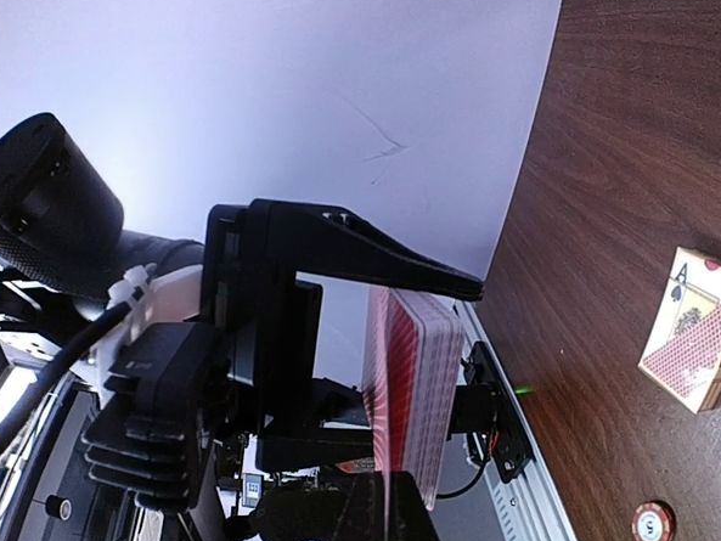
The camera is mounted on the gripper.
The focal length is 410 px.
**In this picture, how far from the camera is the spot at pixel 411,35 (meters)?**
It's roughly 0.443 m from the lens.

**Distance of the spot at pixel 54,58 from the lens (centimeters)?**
The depth is 41.3 cm.

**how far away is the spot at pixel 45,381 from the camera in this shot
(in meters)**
It's about 0.070 m away.

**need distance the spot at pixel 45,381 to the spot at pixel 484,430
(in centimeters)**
That's roughly 50.0 cm.

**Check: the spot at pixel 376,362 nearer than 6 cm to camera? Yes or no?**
No

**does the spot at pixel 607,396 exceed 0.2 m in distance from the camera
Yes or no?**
Yes

